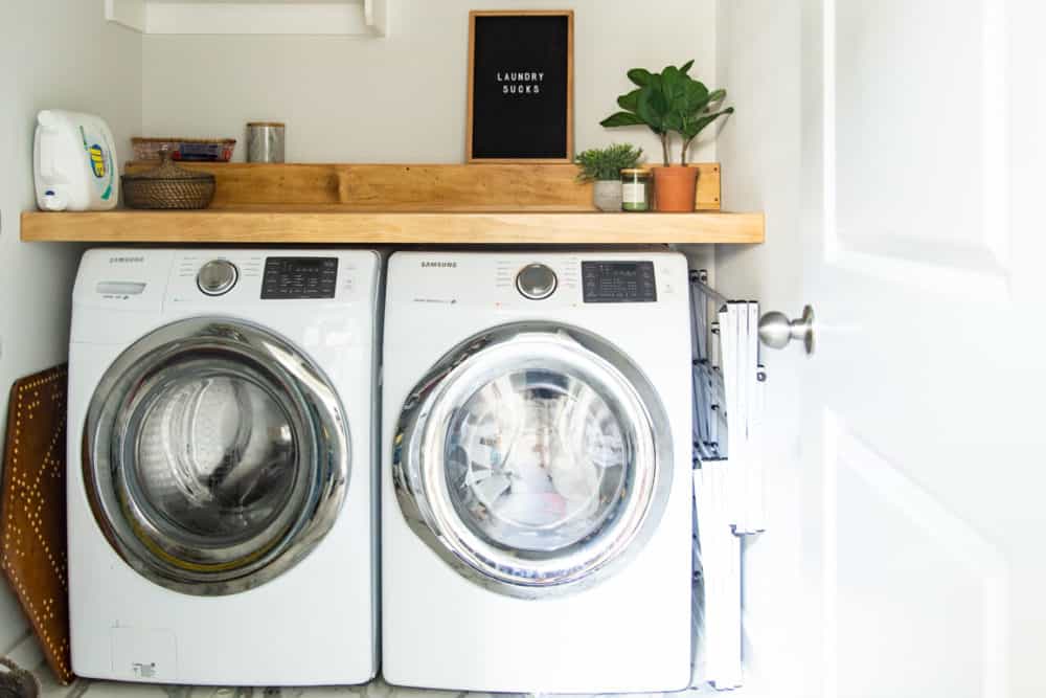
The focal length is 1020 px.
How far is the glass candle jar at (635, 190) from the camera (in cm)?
245.9
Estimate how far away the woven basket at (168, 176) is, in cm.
237.7
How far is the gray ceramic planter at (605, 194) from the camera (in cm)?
252.9
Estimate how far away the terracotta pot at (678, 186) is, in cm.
247.3
